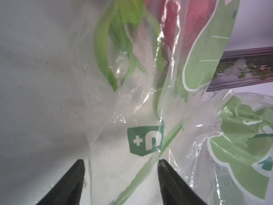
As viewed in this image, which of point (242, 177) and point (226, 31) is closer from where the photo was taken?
point (226, 31)

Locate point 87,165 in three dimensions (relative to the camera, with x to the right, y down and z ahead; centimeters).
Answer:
(-5.0, 6.0, 11.2)

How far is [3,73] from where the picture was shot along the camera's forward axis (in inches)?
2.61

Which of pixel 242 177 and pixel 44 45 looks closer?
pixel 44 45

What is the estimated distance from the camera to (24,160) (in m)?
0.076

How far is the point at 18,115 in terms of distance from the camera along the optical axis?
72mm

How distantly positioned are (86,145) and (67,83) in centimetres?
6.0

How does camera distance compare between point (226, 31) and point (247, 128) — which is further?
point (247, 128)

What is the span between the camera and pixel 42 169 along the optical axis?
84 millimetres

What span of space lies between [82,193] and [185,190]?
0.320 feet

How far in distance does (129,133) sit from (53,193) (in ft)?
0.199

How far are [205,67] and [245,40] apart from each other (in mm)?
281

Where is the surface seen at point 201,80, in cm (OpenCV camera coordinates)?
(9.4, -2.9, 17.9)

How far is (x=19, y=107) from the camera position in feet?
0.239

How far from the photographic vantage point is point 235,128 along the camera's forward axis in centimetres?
19.0

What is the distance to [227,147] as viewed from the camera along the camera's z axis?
0.633 ft

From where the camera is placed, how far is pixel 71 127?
10.0 cm
